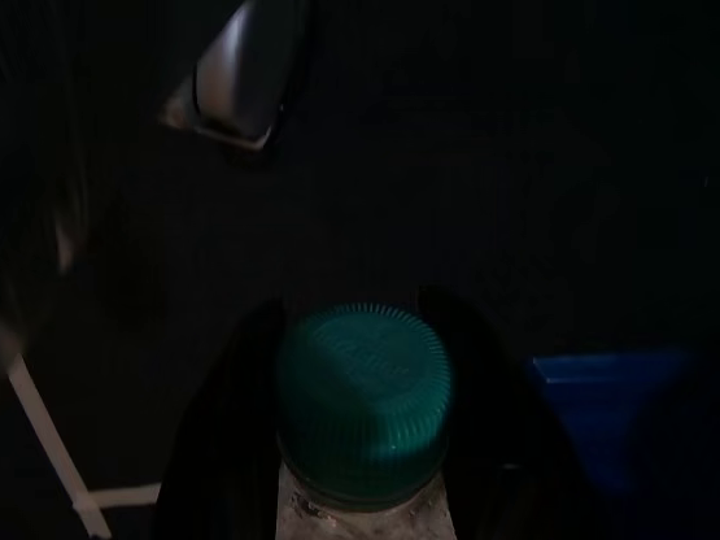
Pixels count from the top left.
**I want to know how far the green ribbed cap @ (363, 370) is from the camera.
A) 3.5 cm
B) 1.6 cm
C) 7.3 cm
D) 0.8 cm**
C)

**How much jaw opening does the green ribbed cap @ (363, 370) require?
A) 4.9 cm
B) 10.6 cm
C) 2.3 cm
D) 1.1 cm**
C)

